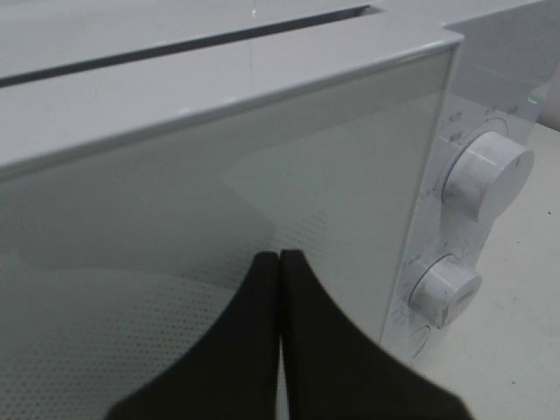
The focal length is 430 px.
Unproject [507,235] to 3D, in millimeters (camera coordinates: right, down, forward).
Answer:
(221, 44, 422)

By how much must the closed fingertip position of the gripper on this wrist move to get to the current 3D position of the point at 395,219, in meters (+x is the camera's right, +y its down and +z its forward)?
(0.043, -0.021, 0.038)

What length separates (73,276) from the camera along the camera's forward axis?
0.091 meters

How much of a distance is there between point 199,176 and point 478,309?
1.073ft

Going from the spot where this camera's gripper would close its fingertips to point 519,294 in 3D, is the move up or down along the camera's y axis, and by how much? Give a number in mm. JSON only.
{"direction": "down", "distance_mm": 55}

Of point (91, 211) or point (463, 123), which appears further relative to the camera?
point (463, 123)

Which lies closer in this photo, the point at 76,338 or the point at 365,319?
the point at 76,338

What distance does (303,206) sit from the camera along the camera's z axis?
0.124 m

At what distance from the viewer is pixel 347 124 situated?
0.117 meters

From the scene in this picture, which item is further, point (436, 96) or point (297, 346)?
point (436, 96)

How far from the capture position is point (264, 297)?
0.301ft

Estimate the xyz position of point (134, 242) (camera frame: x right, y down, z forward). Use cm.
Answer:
(-3.2, 1.2, 9.6)

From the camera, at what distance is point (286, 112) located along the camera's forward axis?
10.3cm

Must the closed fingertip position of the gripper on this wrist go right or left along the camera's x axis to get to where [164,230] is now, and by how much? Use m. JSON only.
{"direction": "left", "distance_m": 0.026}

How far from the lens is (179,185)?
0.314 feet

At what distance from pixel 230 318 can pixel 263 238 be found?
3.9cm

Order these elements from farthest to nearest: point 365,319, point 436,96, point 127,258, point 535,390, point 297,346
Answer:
point 535,390 > point 365,319 > point 436,96 > point 127,258 > point 297,346

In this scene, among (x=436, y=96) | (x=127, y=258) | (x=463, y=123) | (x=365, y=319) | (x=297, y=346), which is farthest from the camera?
(x=365, y=319)

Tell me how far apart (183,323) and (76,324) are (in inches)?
1.13

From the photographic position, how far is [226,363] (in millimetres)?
68

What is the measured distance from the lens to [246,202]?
0.360ft

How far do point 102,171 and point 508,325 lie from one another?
351mm

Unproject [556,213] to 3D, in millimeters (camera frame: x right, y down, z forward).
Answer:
(284, 24, 445)

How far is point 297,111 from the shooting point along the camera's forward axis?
0.343 feet

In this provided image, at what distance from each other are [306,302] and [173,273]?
0.036 metres

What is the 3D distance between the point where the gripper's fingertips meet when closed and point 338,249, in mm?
35
